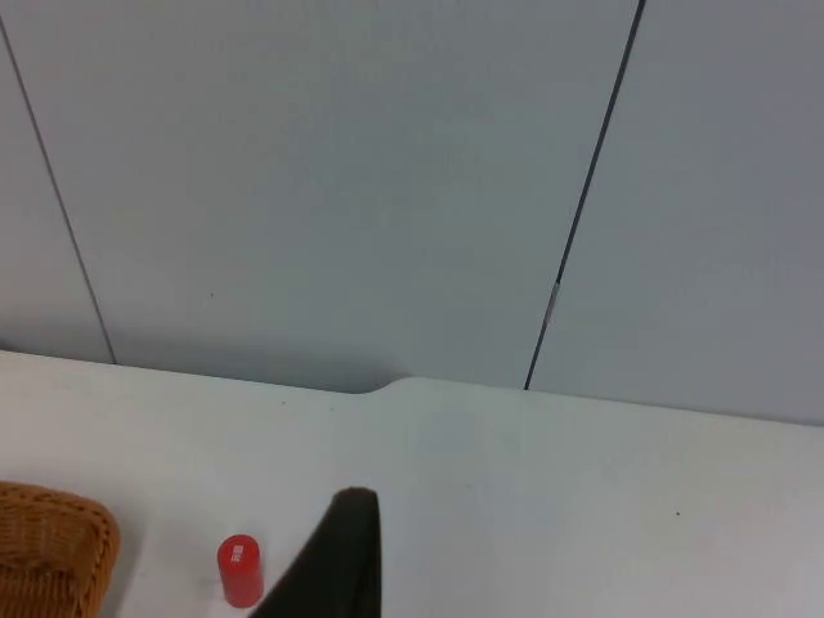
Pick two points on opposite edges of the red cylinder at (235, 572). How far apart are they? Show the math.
Real span ≈ 2.9 cm
Edges: (220, 575), (262, 568)
Span in pixels = √((262 − 220)² + (575 − 568)²) = 43 px
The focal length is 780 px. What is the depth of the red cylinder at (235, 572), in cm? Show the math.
Depth = focal length × real span ÷ span in pixels = 780 × 2.9 ÷ 43 = 52.6 cm
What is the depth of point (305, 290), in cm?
67.6
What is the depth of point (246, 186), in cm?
59.6
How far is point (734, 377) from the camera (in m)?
0.704
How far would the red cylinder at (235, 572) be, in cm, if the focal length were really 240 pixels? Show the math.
Depth = focal length × real span ÷ span in pixels = 240 × 2.9 ÷ 43 = 16.2 cm
